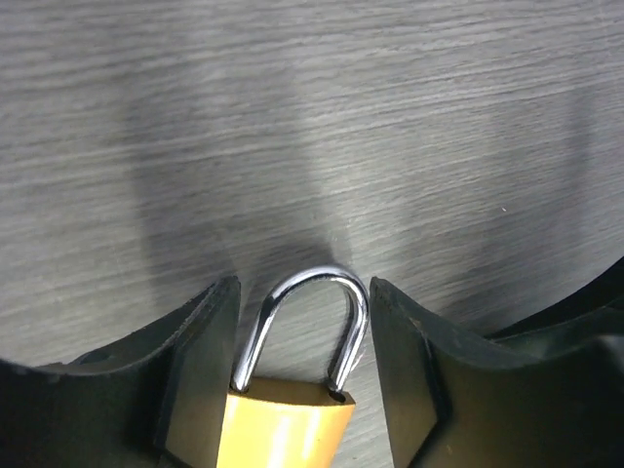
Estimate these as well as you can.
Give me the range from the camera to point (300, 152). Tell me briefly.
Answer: Around 149 mm.
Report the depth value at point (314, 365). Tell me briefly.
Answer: That's 181 mm.
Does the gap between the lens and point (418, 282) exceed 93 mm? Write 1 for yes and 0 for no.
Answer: 1
